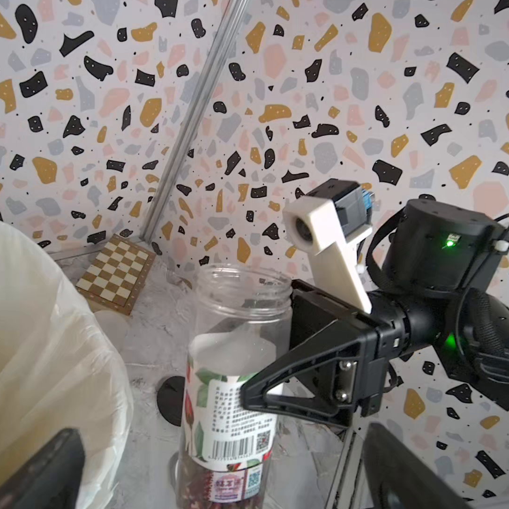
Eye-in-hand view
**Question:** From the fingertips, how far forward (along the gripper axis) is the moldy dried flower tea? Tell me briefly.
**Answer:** Roughly 2.1 inches.

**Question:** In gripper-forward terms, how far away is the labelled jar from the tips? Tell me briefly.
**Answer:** 4.0 inches more.

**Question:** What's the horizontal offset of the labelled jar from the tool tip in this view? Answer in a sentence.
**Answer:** It comes to 0.2 inches right.

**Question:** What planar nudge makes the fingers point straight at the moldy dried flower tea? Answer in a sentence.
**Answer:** You'd go 0.2 inches left and 5.1 inches down.

